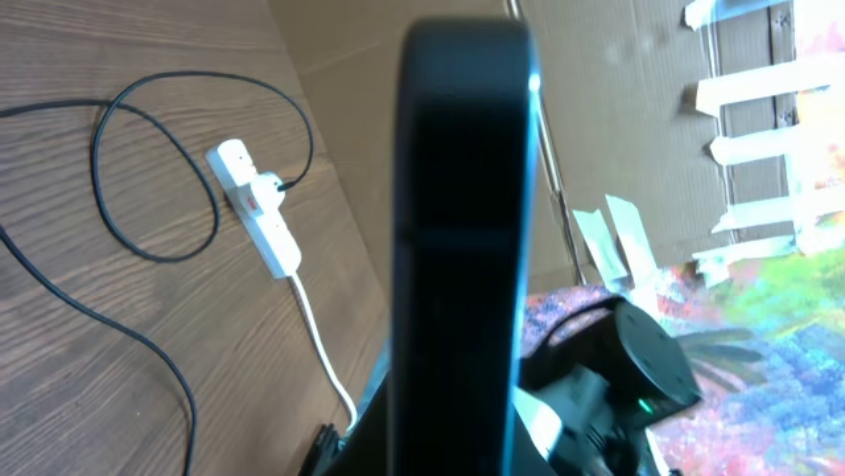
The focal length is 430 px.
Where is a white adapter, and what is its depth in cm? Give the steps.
Position in the image: (251, 187)
Edge pixels: (227, 140), (297, 265)
Apparent size = √((297 - 227)² + (265 - 140)²) = 143 px
Real size ≈ 20.3 cm
Depth = focal length × real size / apparent size = 430 × 20.3 / 143 = 61.0 cm
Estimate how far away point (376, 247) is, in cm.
99.0
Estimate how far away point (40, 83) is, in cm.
38.3
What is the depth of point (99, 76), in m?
0.442
